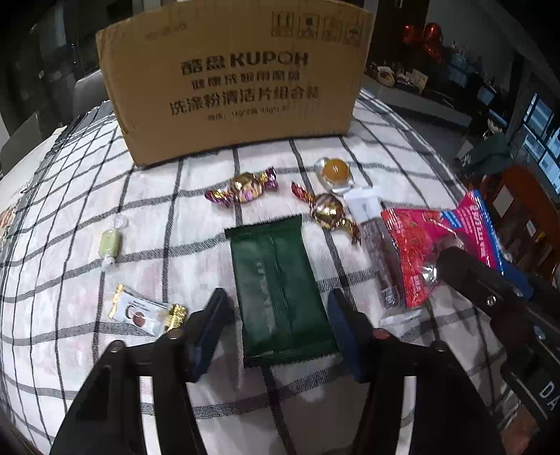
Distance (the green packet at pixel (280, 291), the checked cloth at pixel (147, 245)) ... 10.6 cm
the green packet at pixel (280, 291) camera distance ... 12.0 cm
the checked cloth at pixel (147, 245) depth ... 14.3 cm
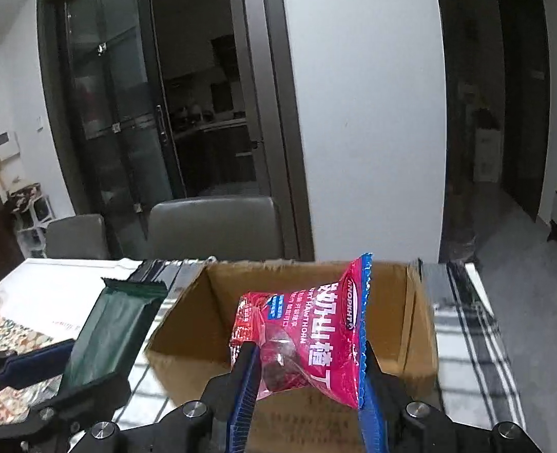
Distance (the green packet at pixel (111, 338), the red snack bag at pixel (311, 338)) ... 10.8 cm
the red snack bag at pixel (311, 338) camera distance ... 10.9 cm
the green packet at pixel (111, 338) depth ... 14.3 cm
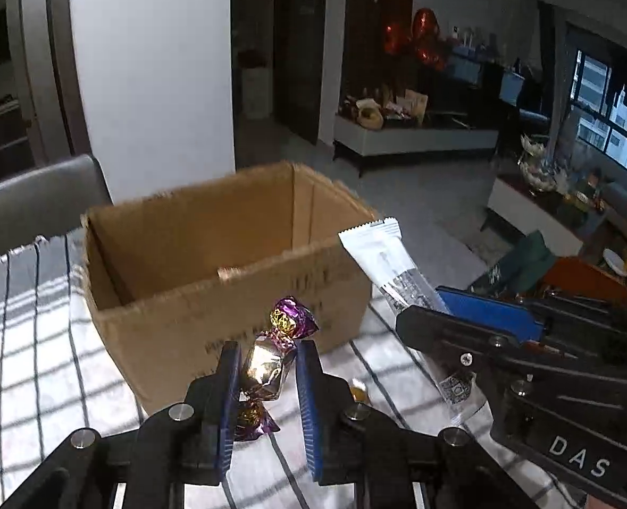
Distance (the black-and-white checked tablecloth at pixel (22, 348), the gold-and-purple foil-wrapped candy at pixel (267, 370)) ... 39.1 cm
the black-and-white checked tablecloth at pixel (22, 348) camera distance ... 27.7 cm
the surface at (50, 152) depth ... 104.1 cm
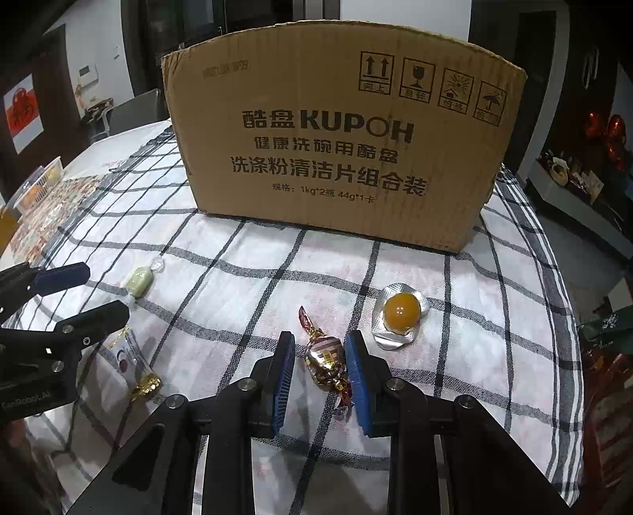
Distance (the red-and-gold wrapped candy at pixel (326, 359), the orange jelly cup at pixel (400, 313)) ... 5.5 cm
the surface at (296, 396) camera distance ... 12.3 cm
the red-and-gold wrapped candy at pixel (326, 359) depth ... 11.3 cm
